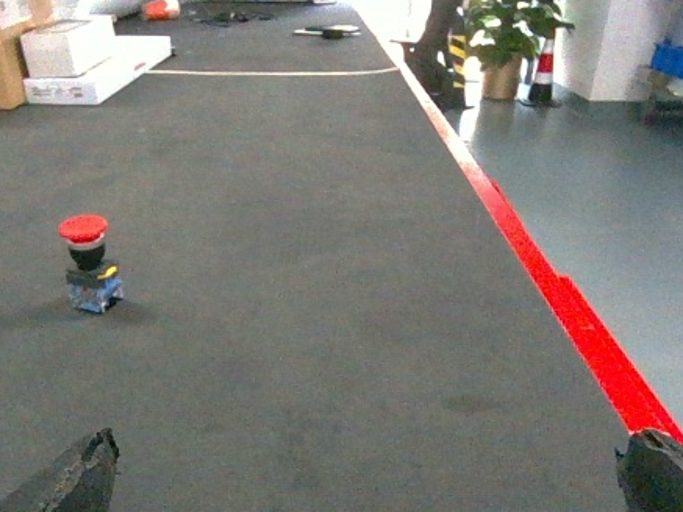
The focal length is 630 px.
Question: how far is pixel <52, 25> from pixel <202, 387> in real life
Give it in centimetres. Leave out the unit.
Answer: 105.8

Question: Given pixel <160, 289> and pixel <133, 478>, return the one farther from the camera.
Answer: pixel <160, 289>

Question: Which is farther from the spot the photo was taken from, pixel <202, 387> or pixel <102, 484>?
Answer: pixel <202, 387>

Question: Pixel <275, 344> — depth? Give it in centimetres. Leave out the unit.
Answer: 49.8

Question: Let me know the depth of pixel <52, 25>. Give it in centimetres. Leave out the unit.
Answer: 122.5

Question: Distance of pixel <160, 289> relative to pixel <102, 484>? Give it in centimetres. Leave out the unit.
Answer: 49.6

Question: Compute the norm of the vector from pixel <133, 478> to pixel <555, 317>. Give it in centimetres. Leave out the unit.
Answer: 37.4

